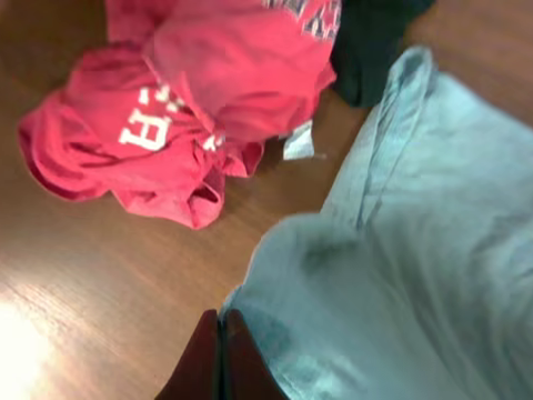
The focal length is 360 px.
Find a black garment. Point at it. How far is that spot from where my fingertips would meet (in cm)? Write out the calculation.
Where the fingertips would meet: pixel (222, 328), depth ≈ 9.5 cm
Black garment: pixel (376, 20), depth ≈ 34.9 cm
Forward = object depth - fingertip depth = 34.9 - 9.5 = 25.4 cm
Right of the fingertips ≈ 14.8 cm
Down from the fingertips ≈ -21.0 cm
Total distance = √(forward² + right² + down²) = √(25.4² + 14.8² + (-21.0)²) = 36.1 cm
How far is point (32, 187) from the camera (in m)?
0.409
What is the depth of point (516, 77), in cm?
35.2
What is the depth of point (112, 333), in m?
0.367
